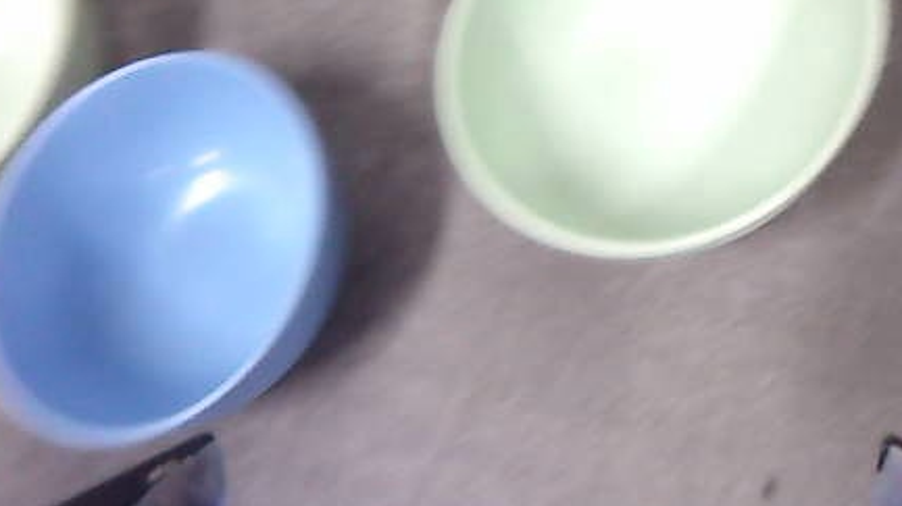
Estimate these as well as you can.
Question: If the camera rolled a half turn around its lens axis, which side of the image would the blue bowl located at (159, 248) be on, left or right?
Options: left | right
Answer: right

Question: Gust hitting the green bowl located at (659, 57) on its outward-facing side: would it move right or left in the photo?
Options: right | left
Answer: left

